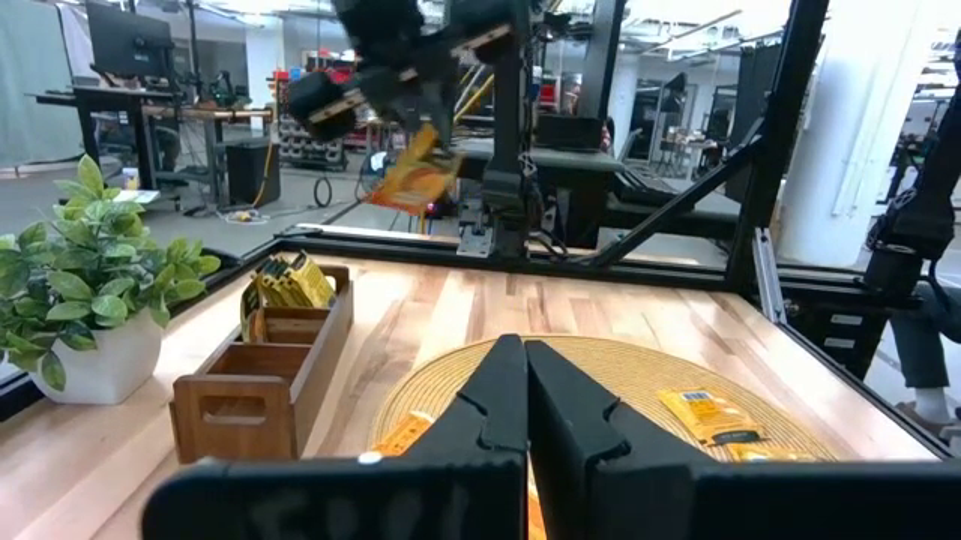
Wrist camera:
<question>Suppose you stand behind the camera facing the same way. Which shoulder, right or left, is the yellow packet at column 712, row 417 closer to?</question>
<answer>Right.</answer>
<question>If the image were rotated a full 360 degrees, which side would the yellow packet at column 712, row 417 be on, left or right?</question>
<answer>Right.</answer>
